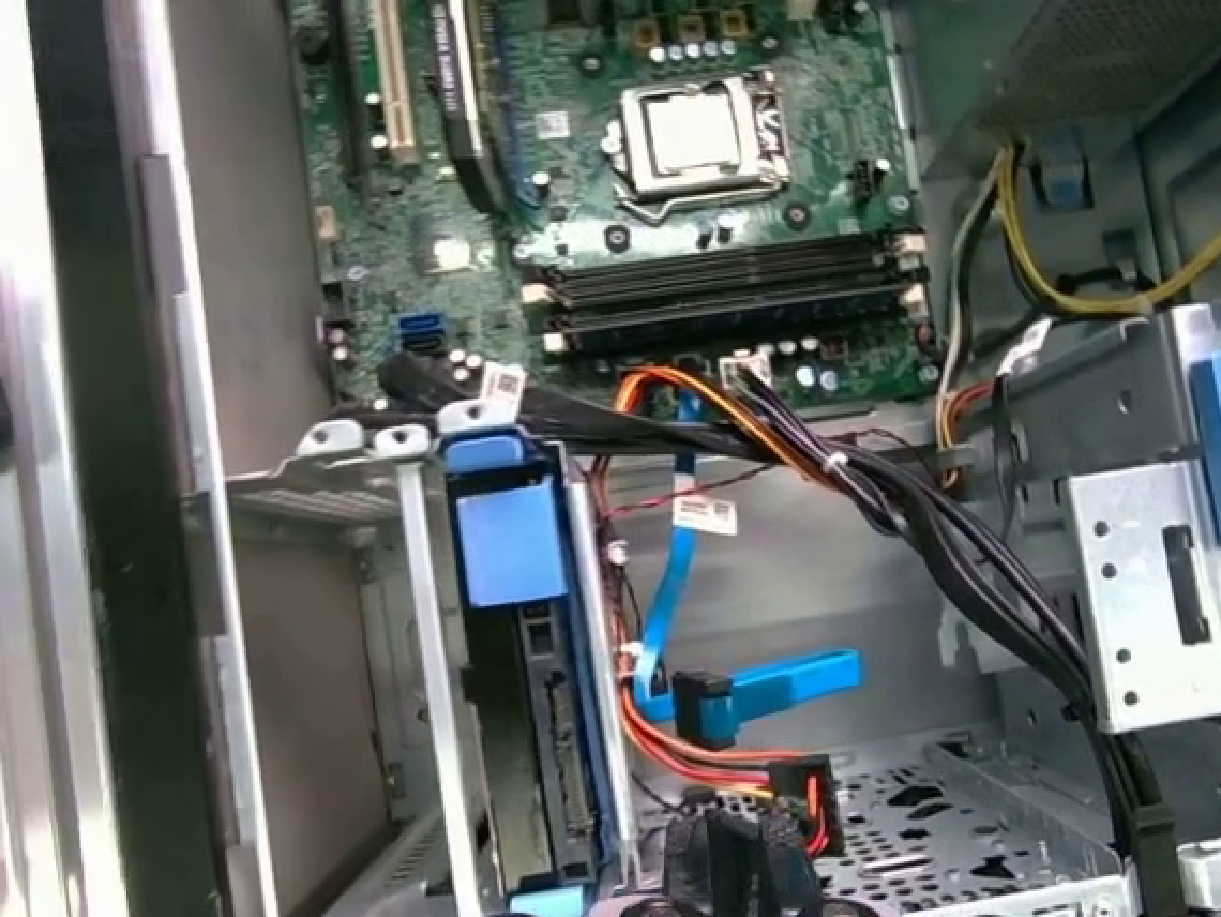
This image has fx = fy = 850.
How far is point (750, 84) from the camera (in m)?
0.351
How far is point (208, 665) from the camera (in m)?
0.180
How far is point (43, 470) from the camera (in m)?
0.346
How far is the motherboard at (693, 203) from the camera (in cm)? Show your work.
Physical size ≈ 24.6 cm
Edge pixels: (315, 203), (917, 203)
Apparent size = 917 - 315 = 602 px
Distance from the camera = focal length · physical size / apparent size = 850 · 24.6 / 602 = 34.7 cm
